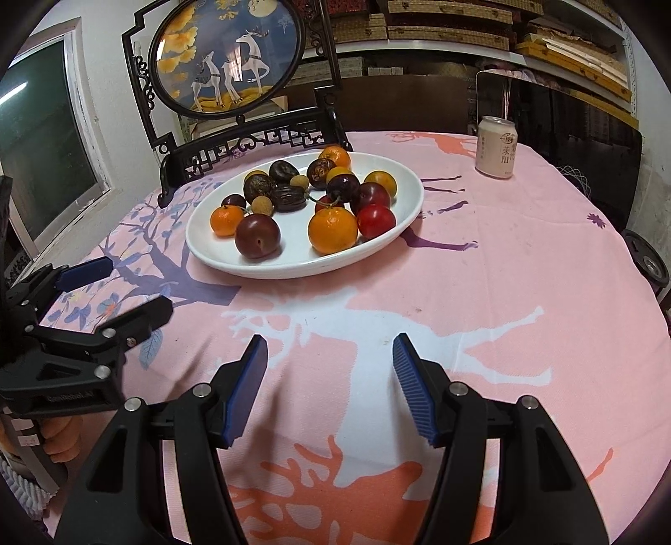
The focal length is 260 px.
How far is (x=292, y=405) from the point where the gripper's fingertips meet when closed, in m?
0.05

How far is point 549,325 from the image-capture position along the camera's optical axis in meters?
0.14

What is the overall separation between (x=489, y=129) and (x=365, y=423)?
389 millimetres

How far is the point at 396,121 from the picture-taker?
965 mm

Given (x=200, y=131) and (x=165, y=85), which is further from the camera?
(x=200, y=131)

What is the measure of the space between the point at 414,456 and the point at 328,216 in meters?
0.17

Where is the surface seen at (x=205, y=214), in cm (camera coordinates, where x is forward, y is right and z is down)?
(27.7, -15.2, -7.1)

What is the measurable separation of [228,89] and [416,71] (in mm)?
931

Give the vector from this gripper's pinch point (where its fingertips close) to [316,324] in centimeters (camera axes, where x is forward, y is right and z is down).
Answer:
(4.9, -1.2, -0.1)

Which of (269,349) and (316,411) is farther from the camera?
(269,349)

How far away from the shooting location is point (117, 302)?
8.91 inches

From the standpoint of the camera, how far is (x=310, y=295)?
198mm

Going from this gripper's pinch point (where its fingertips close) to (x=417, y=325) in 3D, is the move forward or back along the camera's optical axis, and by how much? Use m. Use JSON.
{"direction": "forward", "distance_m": 0.034}

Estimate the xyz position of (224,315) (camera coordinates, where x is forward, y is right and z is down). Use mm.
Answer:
(195, -87, 34)

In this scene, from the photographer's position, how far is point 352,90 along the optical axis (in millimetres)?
934

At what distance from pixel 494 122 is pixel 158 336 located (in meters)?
0.48

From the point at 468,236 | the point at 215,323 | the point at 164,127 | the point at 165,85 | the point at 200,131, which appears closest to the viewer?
the point at 215,323

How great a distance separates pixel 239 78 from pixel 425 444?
0.56m

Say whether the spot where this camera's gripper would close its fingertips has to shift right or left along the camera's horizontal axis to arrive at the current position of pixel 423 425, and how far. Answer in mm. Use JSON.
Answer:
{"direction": "right", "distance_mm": 30}

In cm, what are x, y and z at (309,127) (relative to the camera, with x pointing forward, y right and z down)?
(45.3, -4.4, -29.0)

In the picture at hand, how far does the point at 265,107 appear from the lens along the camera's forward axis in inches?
40.55

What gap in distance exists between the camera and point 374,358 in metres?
0.15

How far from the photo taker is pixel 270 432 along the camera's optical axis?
124 millimetres

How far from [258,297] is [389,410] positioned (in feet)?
0.44

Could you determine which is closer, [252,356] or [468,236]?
[252,356]

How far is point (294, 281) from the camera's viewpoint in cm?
21.3

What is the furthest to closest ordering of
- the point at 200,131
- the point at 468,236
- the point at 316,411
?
1. the point at 200,131
2. the point at 468,236
3. the point at 316,411
